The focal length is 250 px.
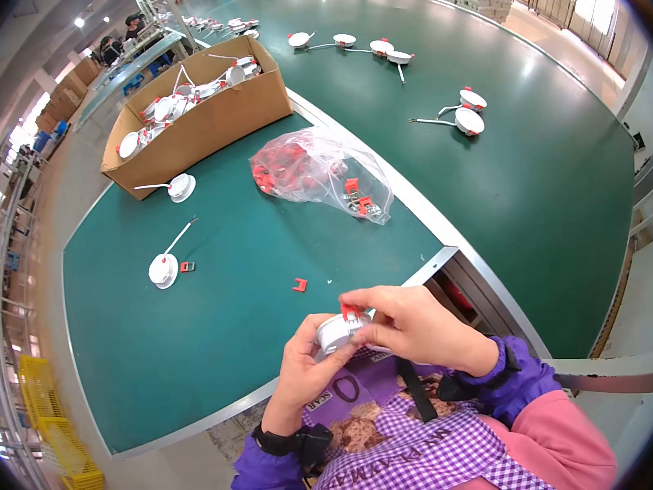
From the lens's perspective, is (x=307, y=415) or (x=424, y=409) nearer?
(x=424, y=409)

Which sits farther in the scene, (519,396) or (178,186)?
(178,186)

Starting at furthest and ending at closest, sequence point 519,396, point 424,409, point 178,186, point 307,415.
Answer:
point 178,186, point 307,415, point 424,409, point 519,396

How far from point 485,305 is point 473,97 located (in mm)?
479

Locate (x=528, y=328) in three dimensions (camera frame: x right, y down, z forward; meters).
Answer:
(0.346, 0.144, 0.306)

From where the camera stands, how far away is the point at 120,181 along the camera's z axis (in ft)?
1.359

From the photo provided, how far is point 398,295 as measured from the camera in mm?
217

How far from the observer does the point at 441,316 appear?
0.202 m

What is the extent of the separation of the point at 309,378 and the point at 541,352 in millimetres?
407

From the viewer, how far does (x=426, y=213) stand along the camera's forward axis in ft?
1.302

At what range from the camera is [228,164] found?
1.653 ft

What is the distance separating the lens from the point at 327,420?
350 millimetres

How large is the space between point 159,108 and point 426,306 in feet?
2.601

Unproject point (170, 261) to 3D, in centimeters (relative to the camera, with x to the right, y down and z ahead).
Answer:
(-30.1, 3.3, 41.6)

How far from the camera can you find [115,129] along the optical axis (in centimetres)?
45.0

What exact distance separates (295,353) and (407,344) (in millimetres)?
118

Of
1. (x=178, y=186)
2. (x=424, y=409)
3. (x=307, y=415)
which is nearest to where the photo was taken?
(x=424, y=409)

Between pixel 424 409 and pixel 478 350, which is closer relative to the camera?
pixel 478 350

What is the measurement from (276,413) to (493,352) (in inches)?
10.13

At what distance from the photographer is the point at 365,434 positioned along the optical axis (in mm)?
281

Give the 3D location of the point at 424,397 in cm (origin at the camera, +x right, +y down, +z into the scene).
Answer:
(14.5, 22.3, 29.7)

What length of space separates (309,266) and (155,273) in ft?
1.015

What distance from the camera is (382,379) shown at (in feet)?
1.192
